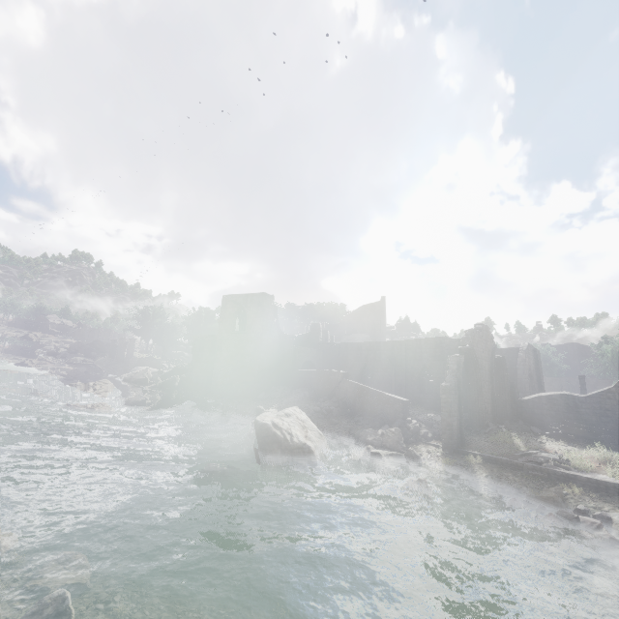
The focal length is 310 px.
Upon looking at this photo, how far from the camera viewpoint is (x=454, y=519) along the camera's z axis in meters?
12.6

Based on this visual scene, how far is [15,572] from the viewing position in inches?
302

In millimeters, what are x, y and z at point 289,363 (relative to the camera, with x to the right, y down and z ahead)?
(-2290, 6200, 35750)

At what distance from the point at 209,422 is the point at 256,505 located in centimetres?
1398

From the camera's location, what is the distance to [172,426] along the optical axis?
25.7m

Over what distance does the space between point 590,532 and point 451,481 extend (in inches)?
211

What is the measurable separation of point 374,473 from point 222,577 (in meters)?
10.1

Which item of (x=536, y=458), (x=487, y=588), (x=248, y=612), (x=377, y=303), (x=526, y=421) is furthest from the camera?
(x=377, y=303)

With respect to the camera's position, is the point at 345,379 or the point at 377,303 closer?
the point at 345,379

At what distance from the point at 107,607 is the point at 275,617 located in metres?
3.92

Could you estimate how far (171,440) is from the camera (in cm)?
2266

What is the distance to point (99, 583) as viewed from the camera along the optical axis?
7.88m

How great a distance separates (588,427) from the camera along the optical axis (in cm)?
2136

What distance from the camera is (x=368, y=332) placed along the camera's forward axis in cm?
7350

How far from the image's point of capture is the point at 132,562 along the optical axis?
896cm

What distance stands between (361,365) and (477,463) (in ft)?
70.1

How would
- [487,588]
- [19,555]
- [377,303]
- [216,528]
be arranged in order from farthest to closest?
[377,303] → [216,528] → [487,588] → [19,555]

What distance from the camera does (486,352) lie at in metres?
23.7

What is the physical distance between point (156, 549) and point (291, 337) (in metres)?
26.9

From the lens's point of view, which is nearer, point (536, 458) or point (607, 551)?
point (607, 551)

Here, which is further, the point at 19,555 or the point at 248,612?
the point at 19,555

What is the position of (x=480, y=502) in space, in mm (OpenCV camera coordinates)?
(7412, 8377, 13438)

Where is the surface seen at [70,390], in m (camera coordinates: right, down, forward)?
(-23.65, 7.98, 30.58)
